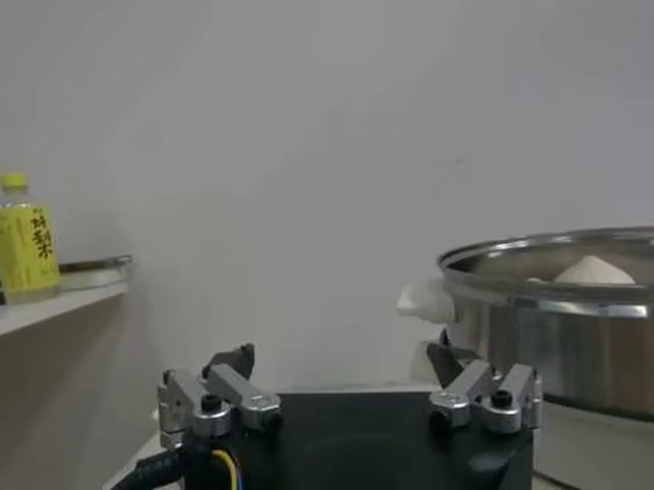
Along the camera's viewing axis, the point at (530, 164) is 590 millimetres out.
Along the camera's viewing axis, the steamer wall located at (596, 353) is 238 millimetres out.
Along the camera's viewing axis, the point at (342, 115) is 613 millimetres out.
